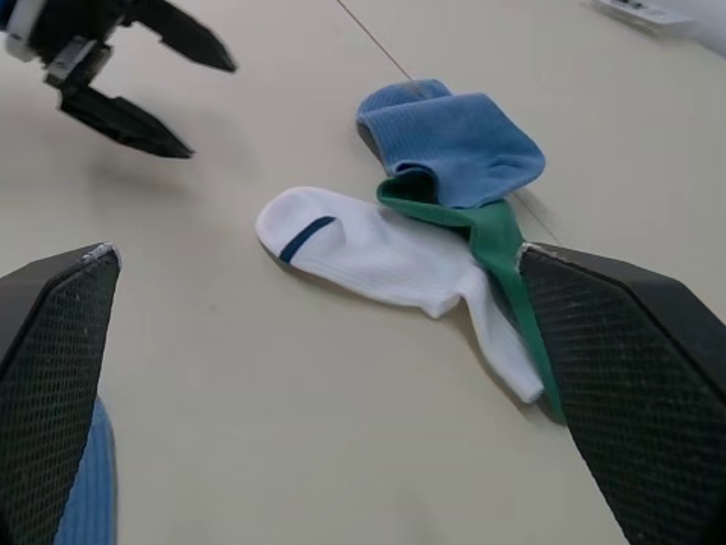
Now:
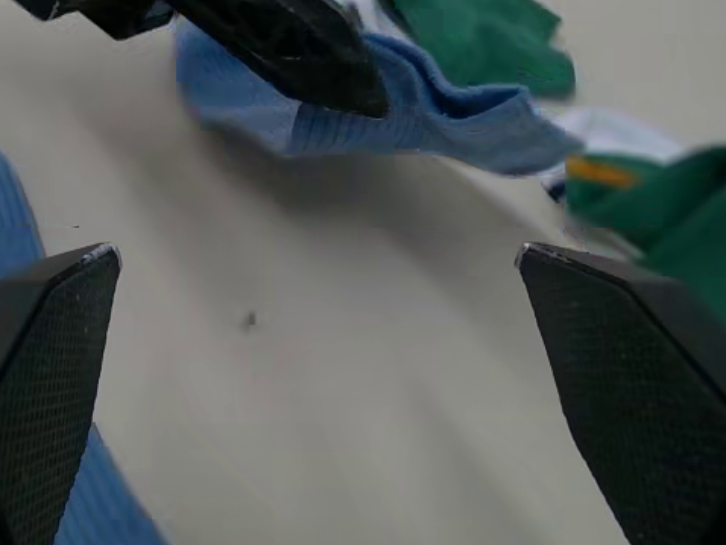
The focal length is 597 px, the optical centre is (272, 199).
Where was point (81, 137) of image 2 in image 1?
[180, 398]
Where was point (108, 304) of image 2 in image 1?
on the gripper
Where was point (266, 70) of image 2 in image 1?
moved
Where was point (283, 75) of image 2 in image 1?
moved
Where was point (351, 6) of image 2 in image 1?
[462, 299]
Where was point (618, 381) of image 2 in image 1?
on the gripper
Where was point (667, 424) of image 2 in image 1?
on the gripper
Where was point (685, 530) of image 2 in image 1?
on the gripper
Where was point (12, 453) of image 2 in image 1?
on the gripper
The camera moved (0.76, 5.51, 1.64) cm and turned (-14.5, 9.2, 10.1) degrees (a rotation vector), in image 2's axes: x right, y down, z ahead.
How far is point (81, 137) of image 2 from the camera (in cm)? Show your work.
Same point in image 1: (180, 398)
Lens distortion: small
Corrected for the turn = (180, 398) rotated by (14.5, -9.2, -10.1) degrees = (109, 265)
Parallax in y = 265 - 137 = 128 px
Pixels from centre = 265 - 199 = 66 px
Depth = (focal length * move down - pixels from centre * move ahead) / parallax = (597 * 5.51 - 66 * 1.64) / 128 = (3289.47 - 108.24) / 128 = 3181.23 / 128 = 24.9 cm
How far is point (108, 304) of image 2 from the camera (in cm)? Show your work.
Same point in image 1: it moves with the camera, so can't triangulate
Depth ≈ 10.1 cm
